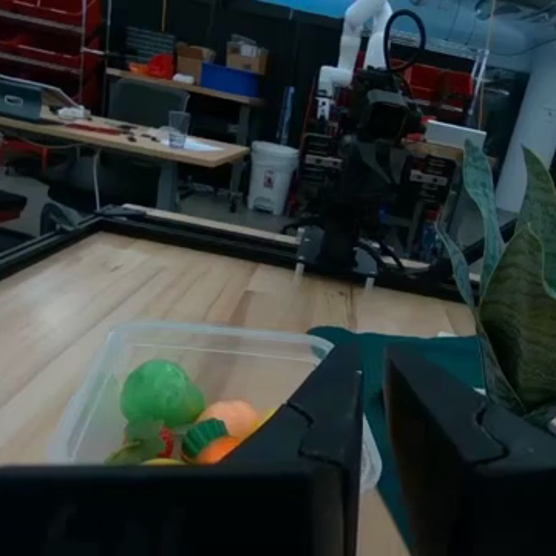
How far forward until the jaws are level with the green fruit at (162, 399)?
Approx. 193 mm
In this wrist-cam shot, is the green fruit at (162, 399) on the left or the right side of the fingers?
Left
